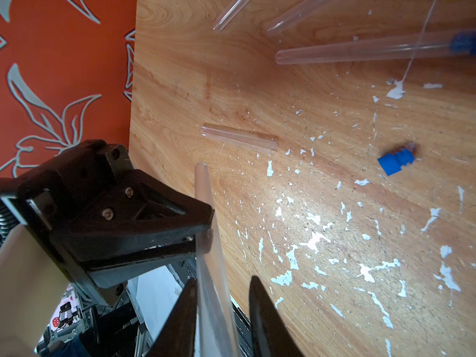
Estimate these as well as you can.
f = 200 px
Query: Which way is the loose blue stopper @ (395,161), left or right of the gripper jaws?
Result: Right
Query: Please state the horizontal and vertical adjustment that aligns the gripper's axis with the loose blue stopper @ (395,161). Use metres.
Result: 0.137 m right, 0.025 m up
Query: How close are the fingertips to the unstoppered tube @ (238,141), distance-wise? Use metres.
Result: 0.220 m
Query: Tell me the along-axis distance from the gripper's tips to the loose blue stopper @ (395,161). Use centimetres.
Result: 8.7 cm
